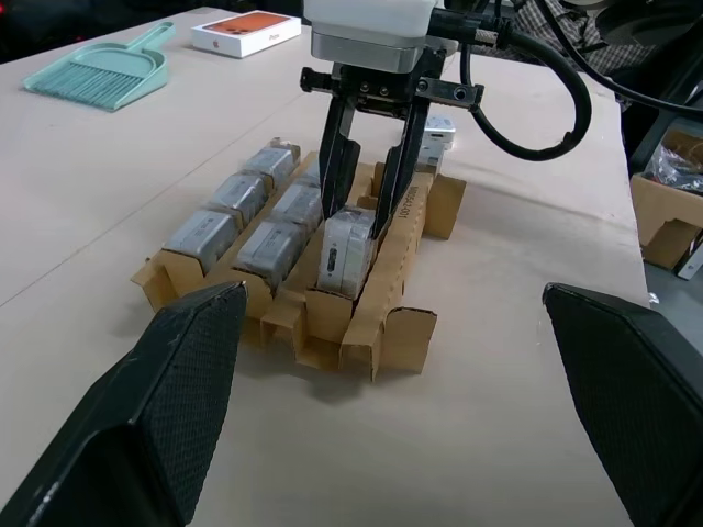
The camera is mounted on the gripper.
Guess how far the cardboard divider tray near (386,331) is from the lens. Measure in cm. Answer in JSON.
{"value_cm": 22.1}
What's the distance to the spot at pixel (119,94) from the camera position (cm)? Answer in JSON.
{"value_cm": 49.3}
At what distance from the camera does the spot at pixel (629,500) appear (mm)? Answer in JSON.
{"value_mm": 70}
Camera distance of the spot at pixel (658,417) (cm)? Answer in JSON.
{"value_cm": 6.3}
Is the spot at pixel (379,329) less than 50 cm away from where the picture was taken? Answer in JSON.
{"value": true}
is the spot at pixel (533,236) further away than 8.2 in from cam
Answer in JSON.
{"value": true}
